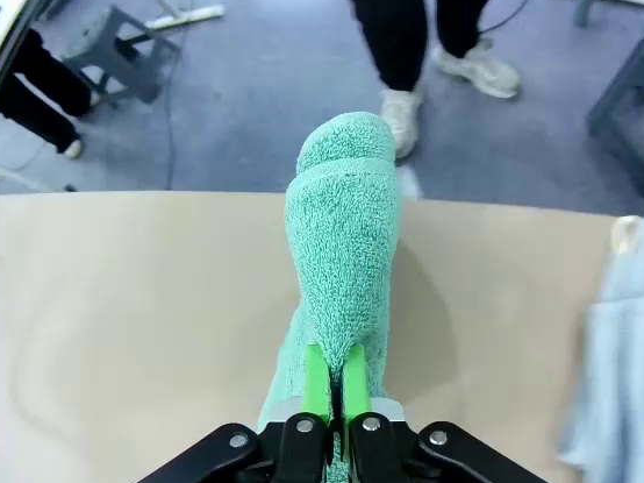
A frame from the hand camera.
I need to know which of the surface at (x=162, y=288) and the blue-grey towel at pixel (x=638, y=360) is farther from the camera. Answer in a sentence. The surface at (x=162, y=288) is more distant.
How much greater is the camera distance to the surface at (x=410, y=146) than to the surface at (x=230, y=313)? Round it. Tell me briefly. Approximately 0.84 meters.
Tell me the distance from the viewpoint to the surface at (x=376, y=97). Round it. Answer in a sentence. The camera is 1.36 meters from the surface at (x=376, y=97).
At what distance from the camera does the surface at (x=244, y=375) appear? Round it. Answer in a sentence. The camera is 0.33 meters from the surface at (x=244, y=375).
